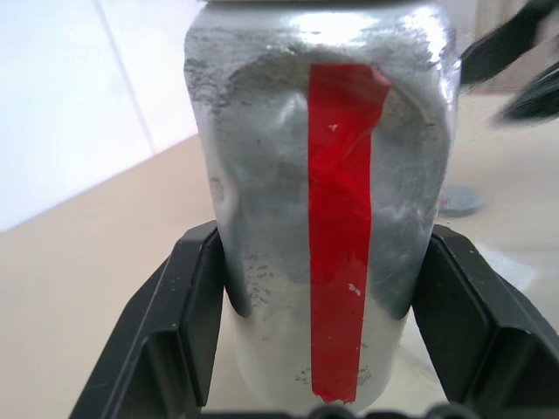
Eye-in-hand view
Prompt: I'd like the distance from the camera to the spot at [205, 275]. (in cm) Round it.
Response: 7 centimetres or so.

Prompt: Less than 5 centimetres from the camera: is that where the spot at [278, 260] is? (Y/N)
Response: N

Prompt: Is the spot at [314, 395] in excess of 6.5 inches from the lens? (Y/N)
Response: N

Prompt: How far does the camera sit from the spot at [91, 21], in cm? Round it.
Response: Around 55 centimetres.

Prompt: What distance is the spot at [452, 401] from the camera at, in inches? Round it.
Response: Roughly 3 inches from the viewpoint.

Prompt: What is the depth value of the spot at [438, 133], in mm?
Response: 61 millimetres from the camera.

